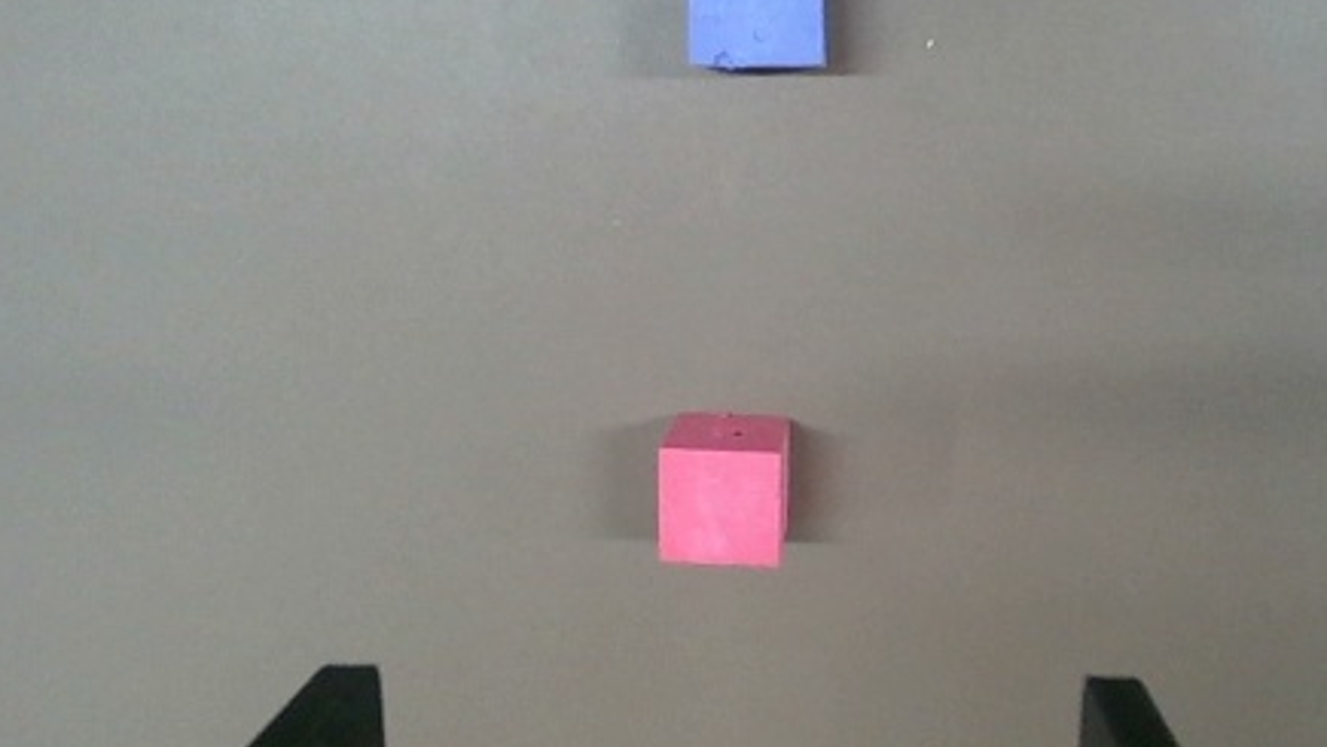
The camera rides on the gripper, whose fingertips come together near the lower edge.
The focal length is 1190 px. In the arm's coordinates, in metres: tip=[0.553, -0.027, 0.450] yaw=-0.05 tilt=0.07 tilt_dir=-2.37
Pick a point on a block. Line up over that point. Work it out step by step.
Block: pixel (721, 464)
Going straight down, the gripper lands at: (830, 295)
Offset right in the picture ≈ -0.053 m
Offset up in the picture ≈ -0.076 m
Picture right, in the arm's axes = (cos(yaw), sin(yaw)) = (cos(-0.05), sin(-0.05)) = (0.999, -0.050)
Picture up, in the arm's axes = (-sin(yaw), cos(yaw)) = (0.050, 0.999)
Move = offset right · picture right + offset up · picture up = -0.053 · (0.999, -0.050) + (-0.076) · (0.050, 0.999) = (-0.057, -0.073) m
Target = tip + move = (0.553, -0.027) + (-0.057, -0.073) = (0.496, -0.100) m
Distance to move = √((-0.057)² + (-0.073)²) = 0.093 m
Already lined up (within 0.02 m)? 0.093 ≥ 0.02, so no
